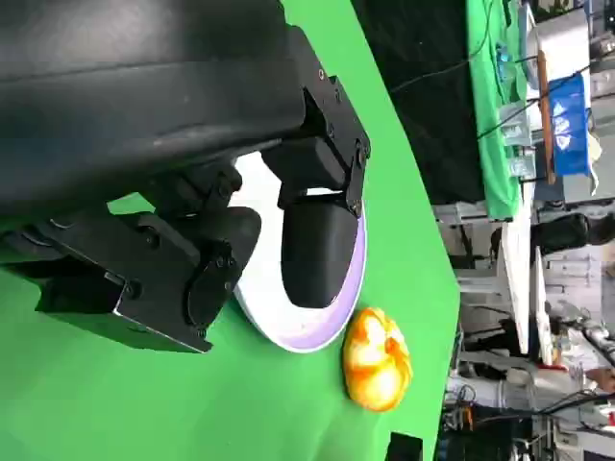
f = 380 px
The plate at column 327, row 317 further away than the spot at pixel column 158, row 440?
yes
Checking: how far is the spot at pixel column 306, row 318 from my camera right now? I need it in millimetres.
The spot at pixel column 306, row 318 sits about 337 millimetres away.
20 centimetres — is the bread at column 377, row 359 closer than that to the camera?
no
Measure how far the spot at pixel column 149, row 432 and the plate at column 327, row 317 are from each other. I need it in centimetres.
About 18.2 centimetres apart.
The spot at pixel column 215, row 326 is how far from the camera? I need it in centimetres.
About 25.5 centimetres from the camera.
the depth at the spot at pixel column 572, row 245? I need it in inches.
116.1 inches or so.
